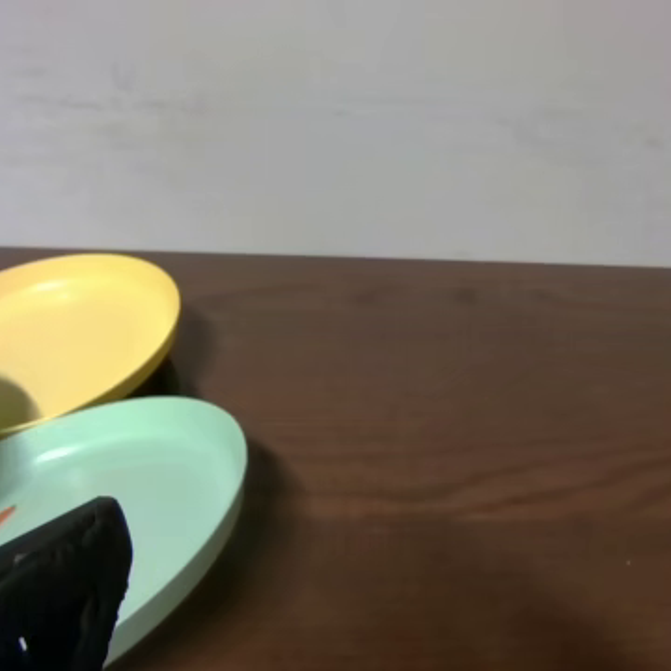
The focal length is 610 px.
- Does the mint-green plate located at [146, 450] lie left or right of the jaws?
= left
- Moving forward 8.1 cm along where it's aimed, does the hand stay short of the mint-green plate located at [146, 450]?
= Yep.
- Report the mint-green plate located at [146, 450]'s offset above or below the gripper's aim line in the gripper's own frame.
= 12.1 cm down.
